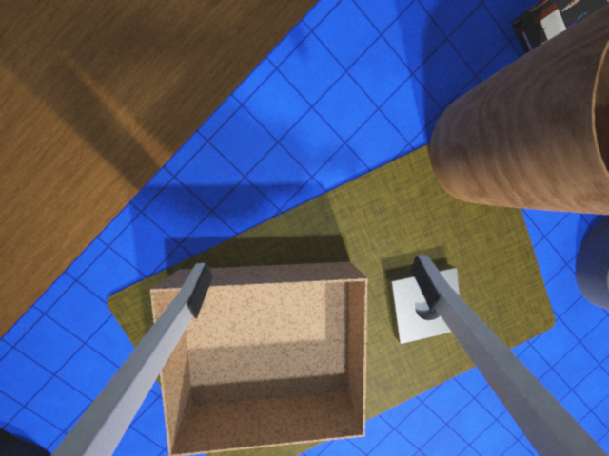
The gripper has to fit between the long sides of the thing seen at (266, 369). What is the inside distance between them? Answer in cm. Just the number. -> 12.6
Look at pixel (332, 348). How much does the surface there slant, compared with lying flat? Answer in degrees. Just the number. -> 0
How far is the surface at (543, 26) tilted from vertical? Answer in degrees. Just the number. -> 81
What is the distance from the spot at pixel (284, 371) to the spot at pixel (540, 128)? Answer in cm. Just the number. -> 24.7
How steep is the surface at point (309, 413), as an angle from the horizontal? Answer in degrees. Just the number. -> 90
